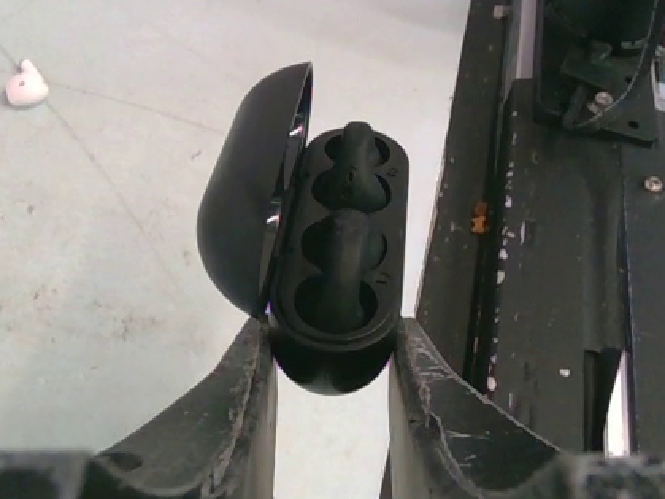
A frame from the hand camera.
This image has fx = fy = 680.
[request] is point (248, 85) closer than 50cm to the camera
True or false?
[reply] True
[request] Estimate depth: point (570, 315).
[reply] 29.6cm
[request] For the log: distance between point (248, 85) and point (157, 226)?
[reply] 10.2cm
